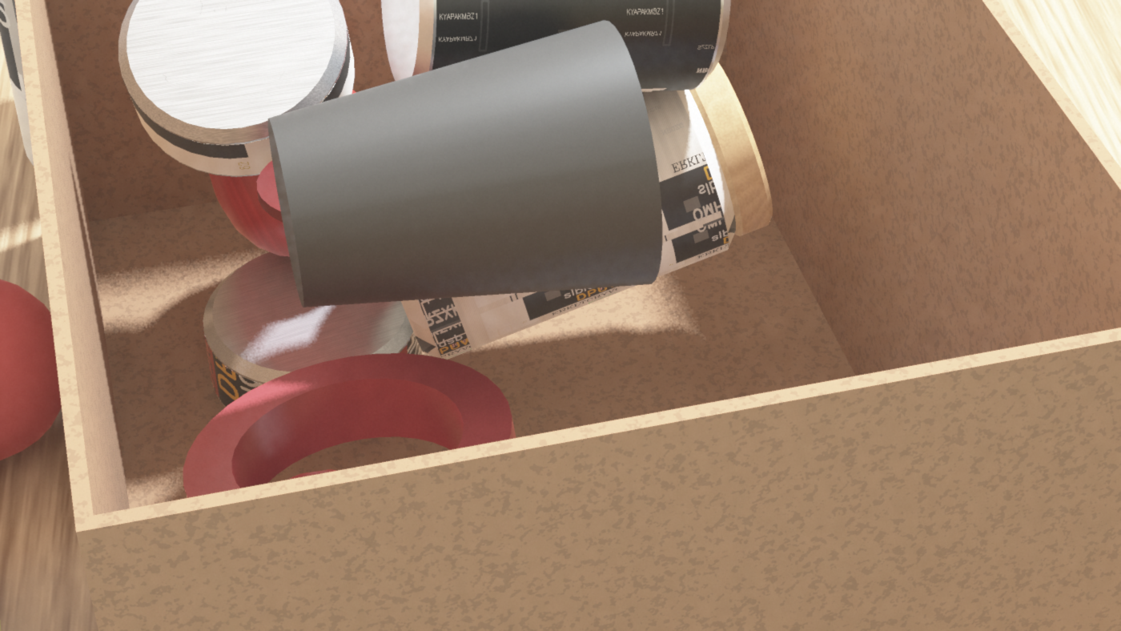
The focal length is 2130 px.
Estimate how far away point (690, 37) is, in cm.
73.6
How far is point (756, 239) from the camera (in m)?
0.925
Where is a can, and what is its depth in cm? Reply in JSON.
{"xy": [230, 73], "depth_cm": 78.2}
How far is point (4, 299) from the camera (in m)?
0.803
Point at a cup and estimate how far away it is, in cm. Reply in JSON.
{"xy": [476, 178], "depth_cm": 64.4}
